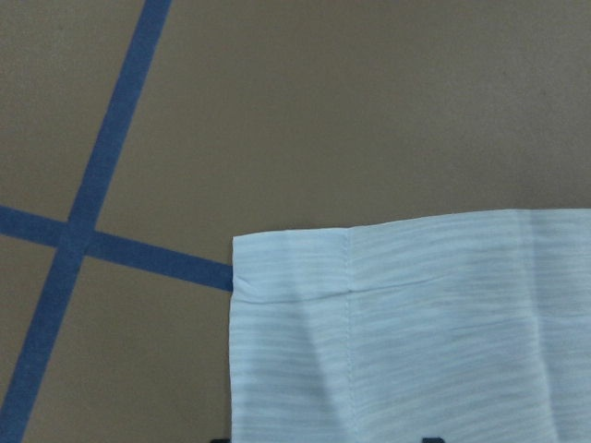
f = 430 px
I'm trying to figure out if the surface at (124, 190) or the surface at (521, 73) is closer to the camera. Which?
the surface at (124, 190)

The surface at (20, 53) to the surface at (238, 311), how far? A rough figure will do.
0.13 metres

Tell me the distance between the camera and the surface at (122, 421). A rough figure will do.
0.15 metres

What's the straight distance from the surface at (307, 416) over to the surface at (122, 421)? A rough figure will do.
0.07 metres

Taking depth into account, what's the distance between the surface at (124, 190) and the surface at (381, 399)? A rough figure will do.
0.13 metres

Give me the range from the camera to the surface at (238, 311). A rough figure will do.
0.17 metres

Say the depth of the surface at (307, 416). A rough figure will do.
0.16 metres

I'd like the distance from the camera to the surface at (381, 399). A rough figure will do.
0.17 metres

